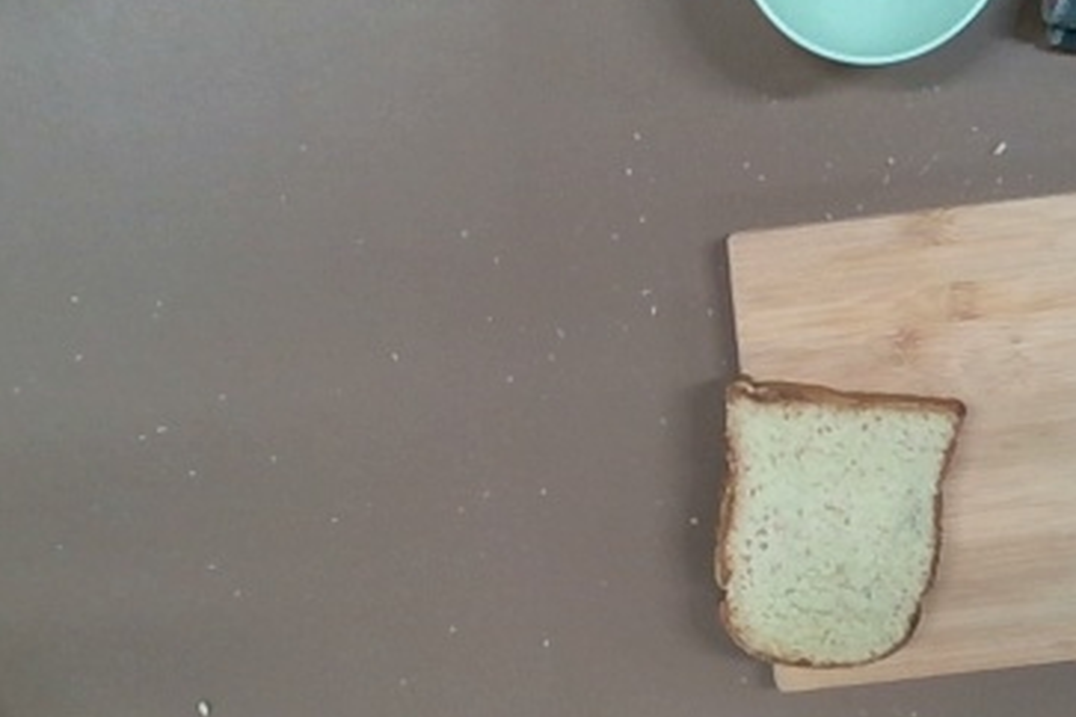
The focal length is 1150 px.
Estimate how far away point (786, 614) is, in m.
0.570
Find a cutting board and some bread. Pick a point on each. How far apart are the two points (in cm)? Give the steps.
Cutting board: at (1027, 312), depth ≈ 55.7 cm
Bread: at (828, 537), depth ≈ 56.2 cm
Offset across the image ≈ 14.6 cm
Depth offset = 56.2 - 55.7 = 0.5 cm
Distance = √(offset across the image² + depth offset²) = √(14.6² + 0.5²) = 14.6 cm
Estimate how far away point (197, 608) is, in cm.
60.2
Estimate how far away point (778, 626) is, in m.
0.571
